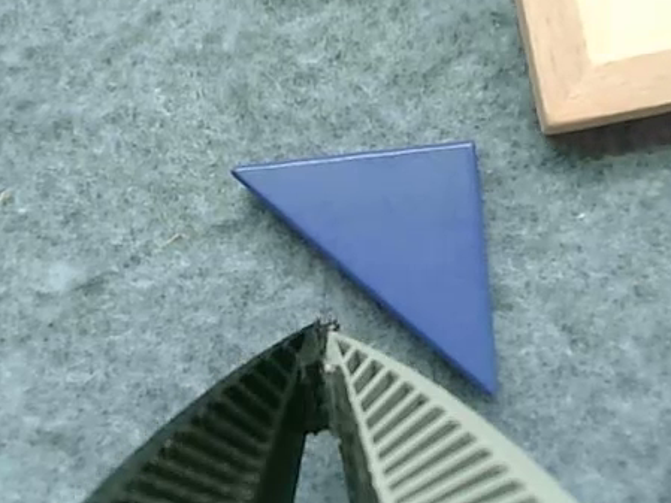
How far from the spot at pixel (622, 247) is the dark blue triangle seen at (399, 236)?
Best guess: 0.041 meters.
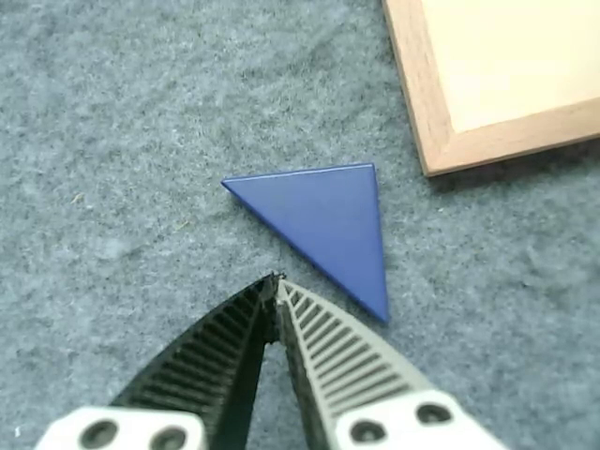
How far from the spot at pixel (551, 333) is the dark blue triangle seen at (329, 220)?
Best guess: 0.069 meters.
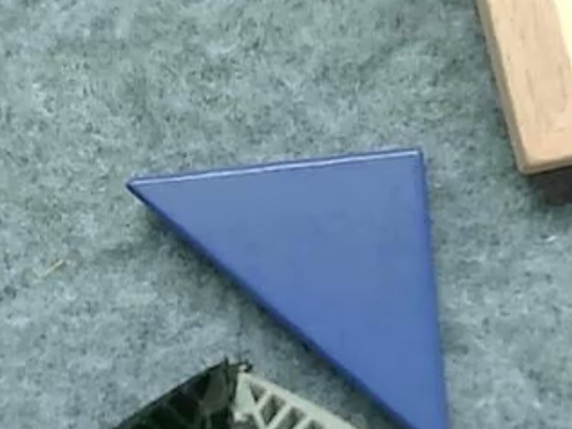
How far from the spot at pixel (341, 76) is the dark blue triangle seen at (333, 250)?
Best guess: 0.031 meters.
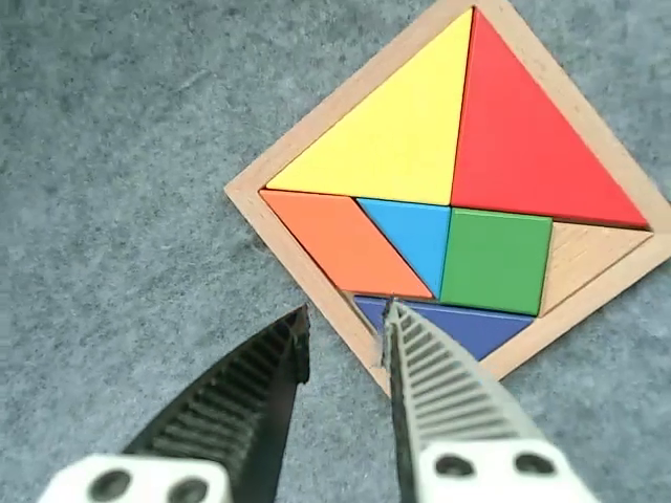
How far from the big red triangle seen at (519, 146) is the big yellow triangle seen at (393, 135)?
Best guess: 0.044 meters.
